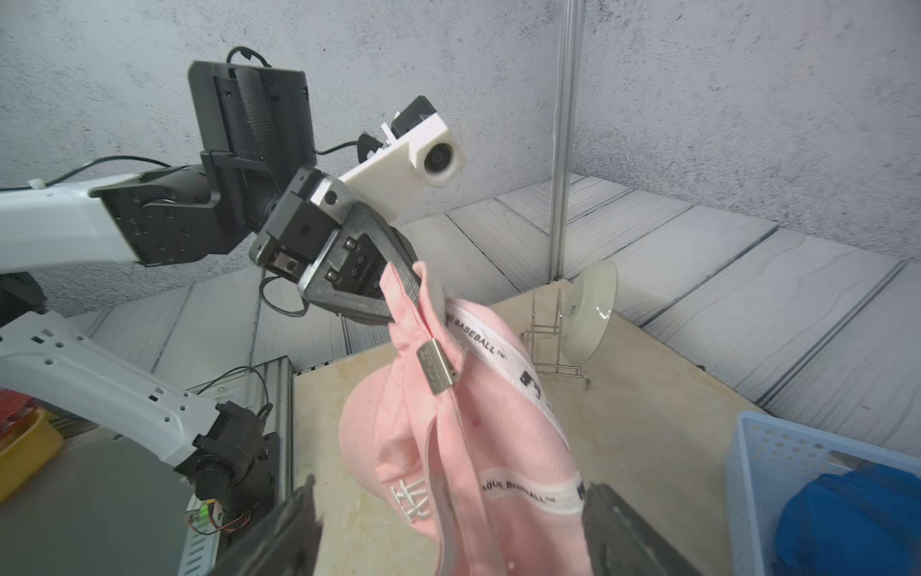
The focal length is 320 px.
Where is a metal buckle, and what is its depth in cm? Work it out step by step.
Pixel: (437, 366)
Endpoints: (424, 344), (447, 389)
Apparent span = sqrt((447 - 424)^2 + (389 - 344)^2) = 51 px
Actual span ≈ 2.4 cm
Distance = focal length * actual span / apparent span = 320 * 2.4 / 51 = 15.1 cm
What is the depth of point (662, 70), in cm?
51.1
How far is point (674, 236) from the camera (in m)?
0.57
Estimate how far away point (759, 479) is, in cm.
40.8
